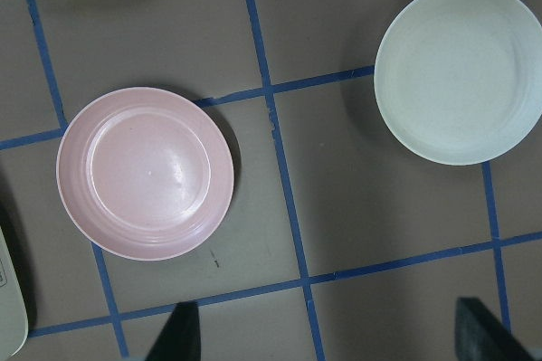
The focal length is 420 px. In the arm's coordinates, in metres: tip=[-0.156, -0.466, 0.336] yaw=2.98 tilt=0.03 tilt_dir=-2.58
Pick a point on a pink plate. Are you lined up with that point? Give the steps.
Pink plate: pixel (146, 173)
Where the gripper would land: (298, 178)
Error right in the image ~ -0.183 m
Error up in the image ~ 0.010 m
Image right, in the arm's axes = (cos(yaw), sin(yaw)) = (cos(2.98), sin(2.98)) = (-0.987, 0.161)
Image up, in the arm's axes = (-sin(yaw), cos(yaw)) = (-0.161, -0.987)
Move = error right * image right + error up * image up = -0.183 * (-0.987, 0.161) + 0.010 * (-0.161, -0.987) = (0.179, -0.039) m
Target = tip + move = (-0.156, -0.466) + (0.179, -0.039) = (0.023, -0.505) m
Distance to move = sqrt(0.179**2 + (-0.039)**2) = 0.183 m
Lined up (within 0.02 m)? 0.183 >= 0.02, so no
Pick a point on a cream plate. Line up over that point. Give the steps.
Cream plate: pixel (463, 72)
Where the gripper would land: (298, 178)
Error right in the image ~ 0.195 m
Error up in the image ~ 0.122 m
Image right, in the arm's axes = (cos(yaw), sin(yaw)) = (cos(2.98), sin(2.98)) = (-0.987, 0.161)
Image up, in the arm's axes = (-sin(yaw), cos(yaw)) = (-0.161, -0.987)
Move = error right * image right + error up * image up = 0.195 * (-0.987, 0.161) + 0.122 * (-0.161, -0.987) = (-0.212, -0.089) m
Target = tip + move = (-0.156, -0.466) + (-0.212, -0.089) = (-0.368, -0.555) m
Distance to move = sqrt((-0.212)**2 + (-0.089)**2) = 0.230 m
Lined up before the move (within 0.02 m)? 0.230 >= 0.02, so no
